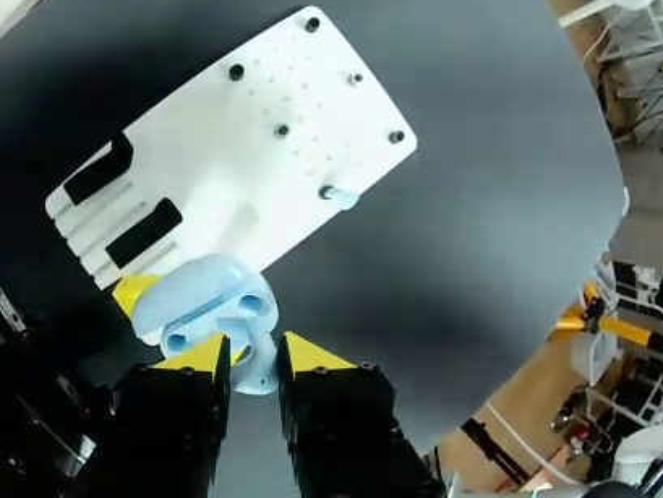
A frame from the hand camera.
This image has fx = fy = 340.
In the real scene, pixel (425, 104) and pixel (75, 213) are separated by 328 mm, point to point.
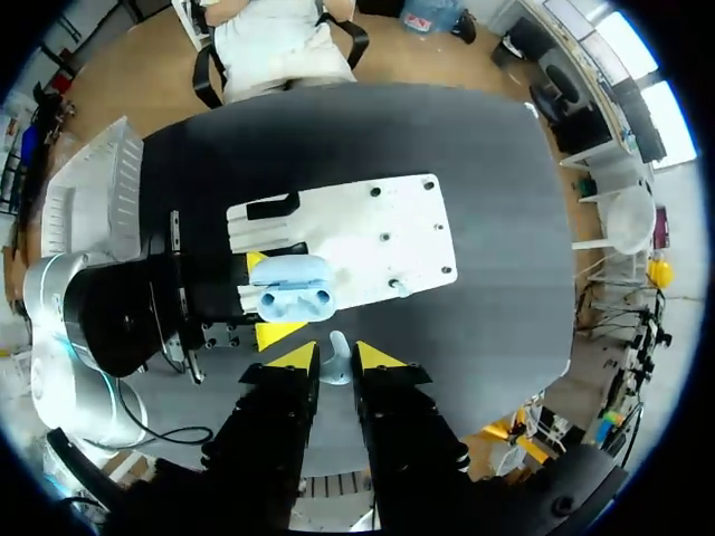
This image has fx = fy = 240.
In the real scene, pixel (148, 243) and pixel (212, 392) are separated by 254 mm, point to point.
